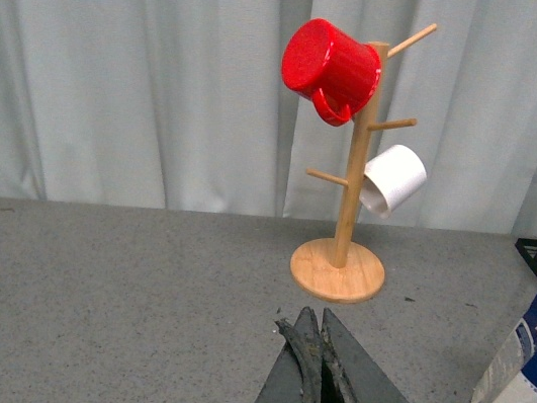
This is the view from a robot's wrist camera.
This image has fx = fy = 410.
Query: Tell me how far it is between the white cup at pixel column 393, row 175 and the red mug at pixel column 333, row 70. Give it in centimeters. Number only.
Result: 16.6
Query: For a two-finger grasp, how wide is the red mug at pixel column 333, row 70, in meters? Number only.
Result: 0.094
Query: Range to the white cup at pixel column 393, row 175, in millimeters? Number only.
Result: 477
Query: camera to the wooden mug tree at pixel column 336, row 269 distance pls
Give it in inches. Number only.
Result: 21.7
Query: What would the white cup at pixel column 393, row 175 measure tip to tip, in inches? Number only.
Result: 3.5
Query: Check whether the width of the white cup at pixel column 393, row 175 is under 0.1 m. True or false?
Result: true
